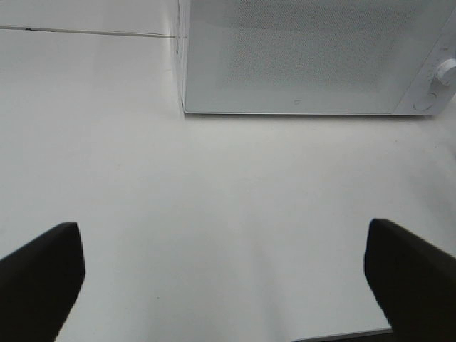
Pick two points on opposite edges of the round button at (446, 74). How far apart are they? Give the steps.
Physical size ≈ 3.6 cm
Edges: (446, 60), (446, 85)
Size in the image = 85 - 60 = 25 px
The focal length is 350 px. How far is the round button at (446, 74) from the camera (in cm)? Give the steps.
Distance = focal length · physical size / size in the image = 350 · 3.6 / 25 = 50.4 cm
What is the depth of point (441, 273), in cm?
8.5
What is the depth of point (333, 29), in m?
0.440
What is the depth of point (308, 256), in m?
0.397
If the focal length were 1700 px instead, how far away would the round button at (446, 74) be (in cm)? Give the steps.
Distance = focal length · physical size / size in the image = 1700 · 3.6 / 25 = 244.8 cm
